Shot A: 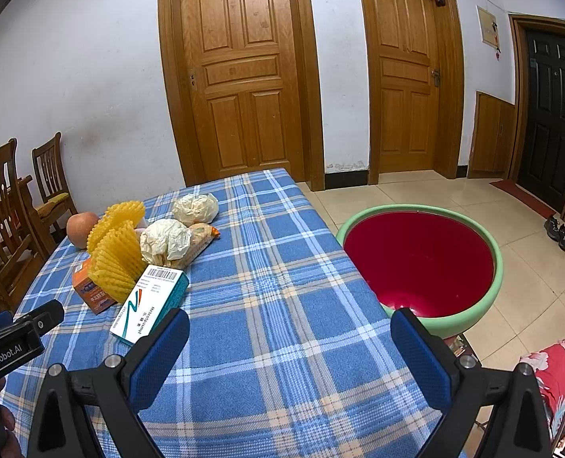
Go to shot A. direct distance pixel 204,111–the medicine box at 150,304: 172.7 cm
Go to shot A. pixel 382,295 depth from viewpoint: 47.1 cm
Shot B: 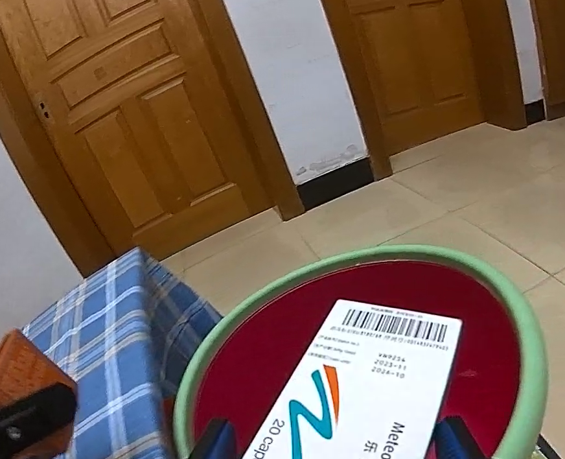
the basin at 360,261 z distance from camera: 32.1 cm
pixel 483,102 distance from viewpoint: 201.1 cm
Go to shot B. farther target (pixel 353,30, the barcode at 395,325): pixel 353,30
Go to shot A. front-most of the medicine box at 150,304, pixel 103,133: the medicine box at 150,304
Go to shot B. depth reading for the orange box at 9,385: 12.9 cm
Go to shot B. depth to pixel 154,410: 23.0 cm
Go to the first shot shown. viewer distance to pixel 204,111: 157.6 cm
